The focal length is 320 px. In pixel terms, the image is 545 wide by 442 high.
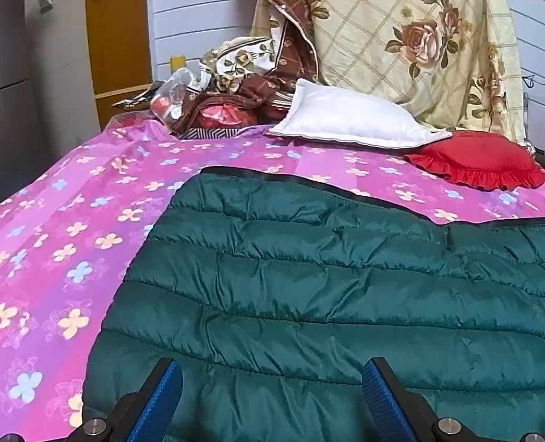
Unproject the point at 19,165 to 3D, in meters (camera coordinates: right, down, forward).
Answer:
(-1.128, -0.311, 1.104)

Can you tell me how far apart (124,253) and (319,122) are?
1.789ft

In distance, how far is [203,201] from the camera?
10.21 inches

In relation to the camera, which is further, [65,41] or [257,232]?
[65,41]

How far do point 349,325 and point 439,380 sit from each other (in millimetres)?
59

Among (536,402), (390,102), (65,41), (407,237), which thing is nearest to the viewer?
(536,402)

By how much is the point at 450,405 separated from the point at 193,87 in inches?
40.59

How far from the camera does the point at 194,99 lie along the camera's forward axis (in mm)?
935

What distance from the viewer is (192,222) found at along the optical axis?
0.787ft

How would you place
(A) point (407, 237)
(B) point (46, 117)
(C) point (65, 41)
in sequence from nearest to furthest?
(A) point (407, 237) → (C) point (65, 41) → (B) point (46, 117)

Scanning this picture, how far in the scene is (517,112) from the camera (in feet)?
2.487

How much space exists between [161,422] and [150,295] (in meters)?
0.111

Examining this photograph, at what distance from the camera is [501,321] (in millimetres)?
153

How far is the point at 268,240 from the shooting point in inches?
8.67

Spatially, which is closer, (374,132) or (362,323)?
(362,323)

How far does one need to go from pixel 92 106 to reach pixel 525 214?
5.491 feet

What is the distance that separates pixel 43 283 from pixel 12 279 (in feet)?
0.220

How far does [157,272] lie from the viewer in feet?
0.660

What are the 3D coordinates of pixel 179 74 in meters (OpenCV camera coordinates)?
(-0.307, -0.510, 0.980)

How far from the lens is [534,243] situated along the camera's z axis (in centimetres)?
23.2

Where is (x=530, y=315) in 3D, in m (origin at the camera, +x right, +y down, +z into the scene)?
(0.176, 0.054, 0.159)

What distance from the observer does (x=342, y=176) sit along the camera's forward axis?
582mm

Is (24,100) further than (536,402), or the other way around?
(24,100)
